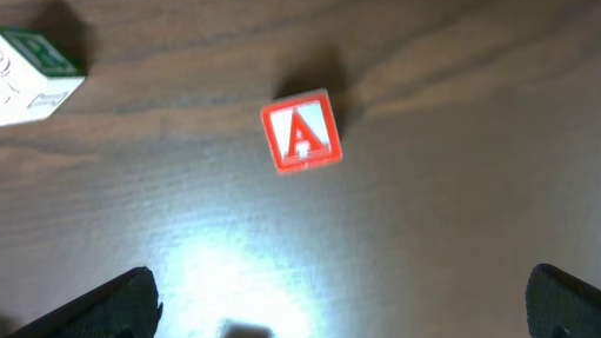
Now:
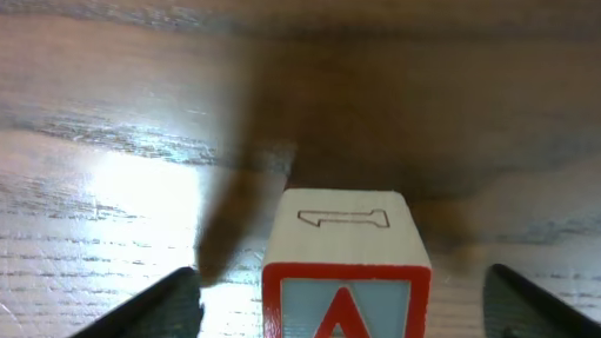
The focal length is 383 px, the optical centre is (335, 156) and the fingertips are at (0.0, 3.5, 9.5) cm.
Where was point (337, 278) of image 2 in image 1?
[290, 107]
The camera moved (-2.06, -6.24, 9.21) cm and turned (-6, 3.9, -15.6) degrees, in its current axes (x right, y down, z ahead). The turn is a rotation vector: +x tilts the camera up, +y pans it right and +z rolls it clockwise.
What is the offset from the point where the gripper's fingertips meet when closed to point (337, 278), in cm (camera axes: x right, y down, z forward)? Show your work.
Match in image 1: (290, 107)
Lens distortion: small
Corrected for the turn = (290, 107) rotated by (6, -3.9, 15.6) degrees = (283, 51)
Disparity in y = 51 - 278 = -227 px
Pixels from centre = 51 - 156 = -105 px
Depth = (focal length * move down - pixels from centre * move ahead) / disparity = (383 * (-6.24) - (-105) * 9.21) / (-227) = (-2389.92 - (-967.05)) / (-227) = -1422.87 / (-227) = 6.3 cm
Right of the camera = (x - centre x) * depth / focal length = (337 - 335) * 6.3 / 383 = 0.0 cm
Down from the camera = (y - centre y) * depth / focal length = (278 - 156) * 6.3 / 383 = 2.0 cm
From the fingertips = (right, down, depth) - fingertips = (0.0, 2.0, 6.3) - (0.0, 3.5, 9.5) = (0.0, -1.5, -3.2) cm
Is that point where the fingertips would close? no
